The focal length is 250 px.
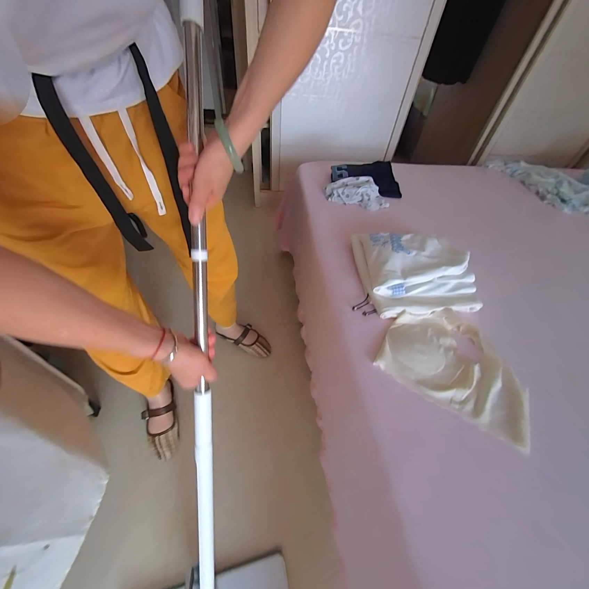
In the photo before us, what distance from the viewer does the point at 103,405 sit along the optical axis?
0.801m

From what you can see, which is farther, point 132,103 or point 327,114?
point 327,114

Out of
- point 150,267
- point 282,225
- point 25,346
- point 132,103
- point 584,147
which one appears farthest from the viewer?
point 584,147

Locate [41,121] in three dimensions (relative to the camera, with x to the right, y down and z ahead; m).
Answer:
(-0.333, -0.228, 0.328)

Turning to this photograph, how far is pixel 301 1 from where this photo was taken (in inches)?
10.77

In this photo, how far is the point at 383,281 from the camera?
570 millimetres

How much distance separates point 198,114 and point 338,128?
49.84 inches

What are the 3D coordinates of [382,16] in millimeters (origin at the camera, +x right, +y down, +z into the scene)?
(387, -1224, 1098)

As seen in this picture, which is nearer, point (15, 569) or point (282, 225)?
point (15, 569)

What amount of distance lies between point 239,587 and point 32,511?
0.530 m

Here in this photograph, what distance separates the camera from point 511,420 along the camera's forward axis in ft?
1.438

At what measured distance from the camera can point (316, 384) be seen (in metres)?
0.768

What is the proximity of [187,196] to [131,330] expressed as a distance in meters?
0.203

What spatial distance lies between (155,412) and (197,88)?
0.817 meters

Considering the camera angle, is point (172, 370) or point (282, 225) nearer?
point (172, 370)

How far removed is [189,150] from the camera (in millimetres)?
341

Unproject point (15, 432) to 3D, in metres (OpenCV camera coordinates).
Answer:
(-0.452, 0.223, 0.403)

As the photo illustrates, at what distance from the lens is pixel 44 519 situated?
43.8 centimetres

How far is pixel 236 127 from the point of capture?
322 millimetres

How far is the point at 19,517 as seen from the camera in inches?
15.69

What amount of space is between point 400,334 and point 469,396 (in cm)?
15.7

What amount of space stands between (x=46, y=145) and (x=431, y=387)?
0.711m

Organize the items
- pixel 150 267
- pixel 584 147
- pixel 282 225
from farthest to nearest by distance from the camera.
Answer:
1. pixel 584 147
2. pixel 282 225
3. pixel 150 267
